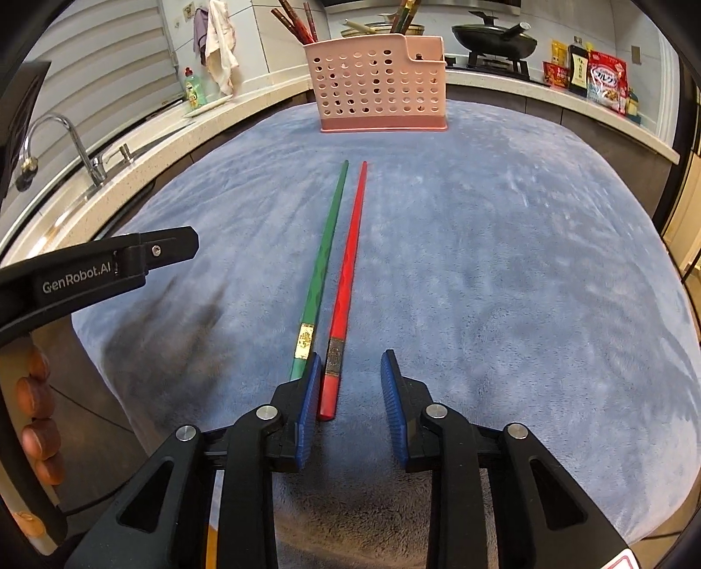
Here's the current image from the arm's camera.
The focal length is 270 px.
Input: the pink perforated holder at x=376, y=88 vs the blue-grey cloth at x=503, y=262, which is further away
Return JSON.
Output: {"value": "pink perforated holder"}
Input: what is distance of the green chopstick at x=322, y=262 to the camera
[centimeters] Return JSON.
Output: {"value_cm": 16.9}
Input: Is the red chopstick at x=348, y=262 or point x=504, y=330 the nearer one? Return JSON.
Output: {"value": "point x=504, y=330"}
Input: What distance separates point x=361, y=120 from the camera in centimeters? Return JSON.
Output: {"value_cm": 32.3}
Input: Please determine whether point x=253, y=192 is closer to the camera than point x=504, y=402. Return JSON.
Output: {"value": false}
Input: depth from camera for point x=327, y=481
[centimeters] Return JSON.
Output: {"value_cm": 9.3}
